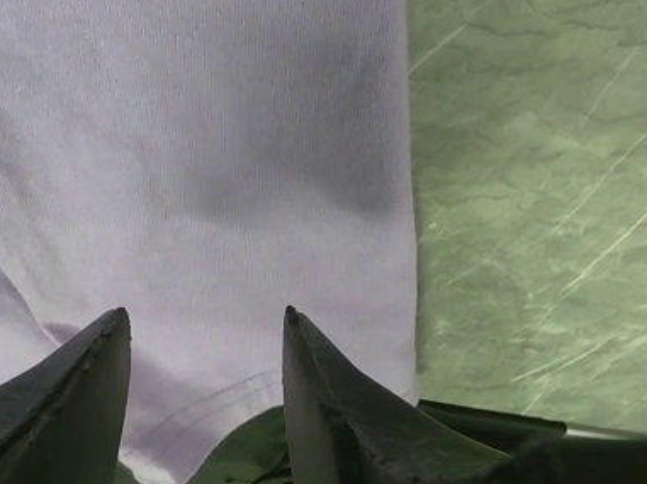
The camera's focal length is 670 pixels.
The side-to-side move that centers the gripper on the cloth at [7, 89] is 0.044 meters left.
The approach-axis offset between the TCP and the cloth is 0.041 meters.
